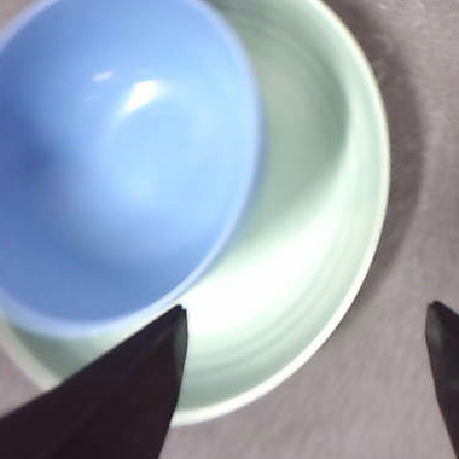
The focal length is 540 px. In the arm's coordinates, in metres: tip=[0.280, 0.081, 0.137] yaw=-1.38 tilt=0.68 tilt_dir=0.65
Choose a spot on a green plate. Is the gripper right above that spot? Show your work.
Green plate: at (277, 294)
Going straight down, the gripper lands at: (393, 320)
Offset right in the image ≈ -0.048 m
Offset up in the image ≈ 0.010 m
Image right, in the arm's axes = (cos(yaw), sin(yaw)) = (cos(-1.38), sin(-1.38)) = (0.190, -0.982)
Image up, in the arm's axes = (-sin(yaw), cos(yaw)) = (0.982, 0.190)
Move = offset right × image right + offset up × image up = -0.048 × (0.190, -0.982) + 0.010 × (0.982, 0.190) = (0.001, 0.049) m
Goal = tip + move = (0.280, 0.081) + (0.001, 0.049) = (0.281, 0.130) m
Length of the move = √(0.001² + 0.049²) = 0.049 m
Lined up (within 0.02 m)? 0.049 ≥ 0.02, so no
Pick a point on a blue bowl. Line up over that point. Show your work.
Blue bowl: at (105, 140)
Going straight down, the gripper lands at: (393, 320)
Offset right in the image ≈ -0.137 m
Offset up in the image ≈ 0.085 m
Image right, in the arm's axes = (cos(yaw), sin(yaw)) = (cos(-1.38), sin(-1.38)) = (0.190, -0.982)
Image up, in the arm's axes = (-sin(yaw), cos(yaw)) = (0.982, 0.190)
Move = offset right × image right + offset up × image up = -0.137 × (0.190, -0.982) + 0.085 × (0.982, 0.190) = (0.057, 0.151) m
Goal = tip + move = (0.280, 0.081) + (0.057, 0.151) = (0.337, 0.232) m
Length of the move = √(0.057² + 0.151²) = 0.161 m
Already lined up (within 0.02 m)? 0.161 ≥ 0.02, so no
